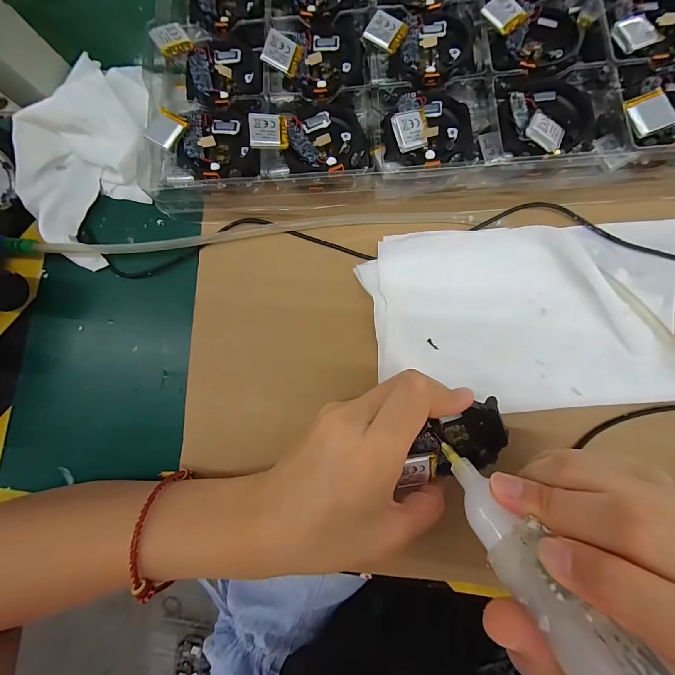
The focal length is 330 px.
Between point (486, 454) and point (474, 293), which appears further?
point (474, 293)

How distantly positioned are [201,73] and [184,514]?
277mm

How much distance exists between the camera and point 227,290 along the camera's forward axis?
233mm

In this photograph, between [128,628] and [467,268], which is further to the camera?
[128,628]

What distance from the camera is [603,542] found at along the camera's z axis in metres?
0.11

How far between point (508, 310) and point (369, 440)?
129 mm

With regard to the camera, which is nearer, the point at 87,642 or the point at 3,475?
the point at 3,475

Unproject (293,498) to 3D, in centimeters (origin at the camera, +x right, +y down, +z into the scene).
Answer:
(-2.1, 7.7, 16.3)

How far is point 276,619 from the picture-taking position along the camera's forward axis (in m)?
0.32

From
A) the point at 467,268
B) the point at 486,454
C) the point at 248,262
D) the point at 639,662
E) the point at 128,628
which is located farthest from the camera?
the point at 128,628

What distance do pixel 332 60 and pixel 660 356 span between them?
0.917 ft

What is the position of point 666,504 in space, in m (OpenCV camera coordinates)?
(0.117, 0.059, 0.121)

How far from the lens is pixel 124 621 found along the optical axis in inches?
40.89

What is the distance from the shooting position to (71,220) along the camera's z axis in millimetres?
241

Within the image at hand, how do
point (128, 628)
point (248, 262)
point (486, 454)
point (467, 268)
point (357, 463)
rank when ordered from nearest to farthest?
point (357, 463) < point (486, 454) < point (467, 268) < point (248, 262) < point (128, 628)

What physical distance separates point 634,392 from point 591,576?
14.8 cm

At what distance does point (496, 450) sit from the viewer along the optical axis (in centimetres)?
18.8

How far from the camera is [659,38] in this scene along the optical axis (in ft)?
0.62

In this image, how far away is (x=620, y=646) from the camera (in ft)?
0.32

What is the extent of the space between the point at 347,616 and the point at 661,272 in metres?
0.38

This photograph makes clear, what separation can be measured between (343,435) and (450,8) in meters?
0.28

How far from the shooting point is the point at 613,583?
3.76 inches

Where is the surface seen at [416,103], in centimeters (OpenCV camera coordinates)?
(4.9, -14.6, 19.8)
